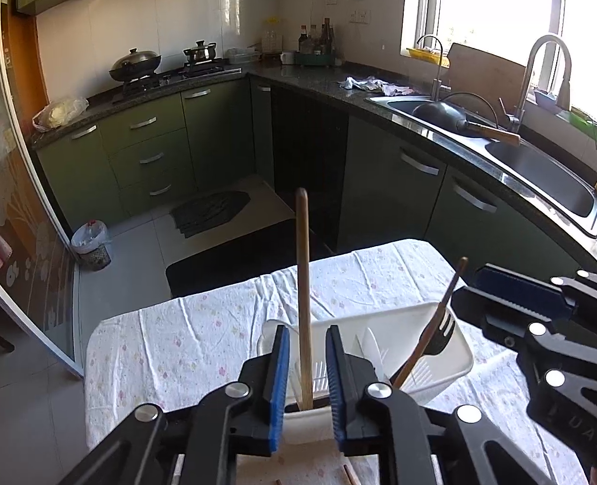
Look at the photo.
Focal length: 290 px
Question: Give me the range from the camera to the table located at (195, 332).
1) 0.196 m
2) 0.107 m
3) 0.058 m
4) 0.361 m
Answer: 4

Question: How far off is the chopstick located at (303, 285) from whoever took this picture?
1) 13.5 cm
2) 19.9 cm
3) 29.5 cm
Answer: 1

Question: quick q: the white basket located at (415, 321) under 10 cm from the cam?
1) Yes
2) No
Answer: 2

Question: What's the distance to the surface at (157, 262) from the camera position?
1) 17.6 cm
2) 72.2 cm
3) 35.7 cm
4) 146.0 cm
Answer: 4

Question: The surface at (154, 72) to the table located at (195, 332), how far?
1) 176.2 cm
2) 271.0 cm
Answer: 1

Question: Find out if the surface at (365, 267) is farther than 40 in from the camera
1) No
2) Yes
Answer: 1

